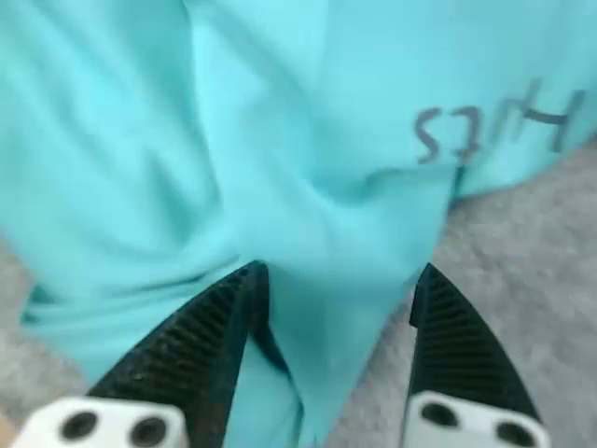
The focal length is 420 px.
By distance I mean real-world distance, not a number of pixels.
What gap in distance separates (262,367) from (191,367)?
6.8 cm

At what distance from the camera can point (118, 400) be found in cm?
7.9

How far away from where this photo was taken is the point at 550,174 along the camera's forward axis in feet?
0.48

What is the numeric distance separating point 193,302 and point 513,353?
0.435ft

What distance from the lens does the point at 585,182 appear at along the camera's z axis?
148 millimetres

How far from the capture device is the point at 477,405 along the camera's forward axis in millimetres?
78

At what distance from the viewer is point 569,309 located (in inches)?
6.41

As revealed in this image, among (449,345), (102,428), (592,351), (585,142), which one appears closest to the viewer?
(102,428)

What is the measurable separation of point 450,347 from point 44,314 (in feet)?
0.46

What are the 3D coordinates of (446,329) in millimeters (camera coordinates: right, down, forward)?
(37, 26, 101)

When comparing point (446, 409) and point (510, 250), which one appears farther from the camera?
point (510, 250)

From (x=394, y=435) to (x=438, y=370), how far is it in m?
0.12

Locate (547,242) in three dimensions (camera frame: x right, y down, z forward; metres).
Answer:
(0.093, 0.008, 0.155)

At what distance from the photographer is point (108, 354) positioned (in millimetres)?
156

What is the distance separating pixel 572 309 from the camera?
0.16 m

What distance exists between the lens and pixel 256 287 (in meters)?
0.13

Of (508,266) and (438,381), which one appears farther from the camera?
(508,266)
